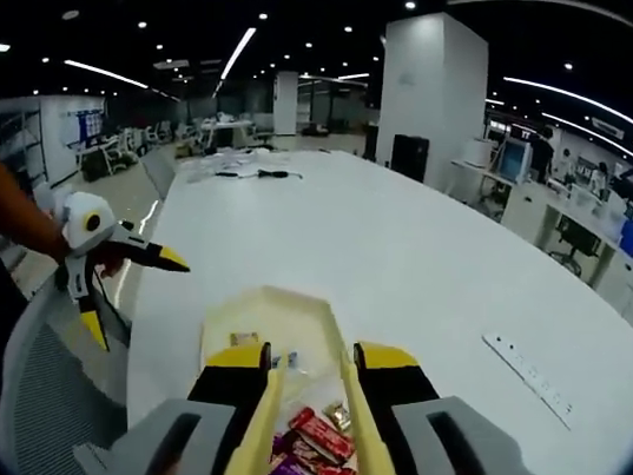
At what distance from the camera does the surface at 410,85 appear in meters? Roughly is fine. Answer in JSON. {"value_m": 2.5}
Camera distance of the white table seen at 437,264 in meters? Roughly is fine. Answer in JSON. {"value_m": 0.6}
how far is it the white table seen at 437,264 to the surface at 422,364
Use meters. Roughly is fine. Answer in JSON. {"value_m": 0.3}
depth of the surface at 245,93
Use meters. Roughly is fine. Answer in JSON. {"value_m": 5.6}
Which one's nearer, the surface at 422,364 or the surface at 302,312? Answer in JSON. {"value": "surface at 422,364"}
What's the distance to the surface at 130,105 from the camera position in meters? Roughly is fine. Answer in JSON. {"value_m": 4.3}
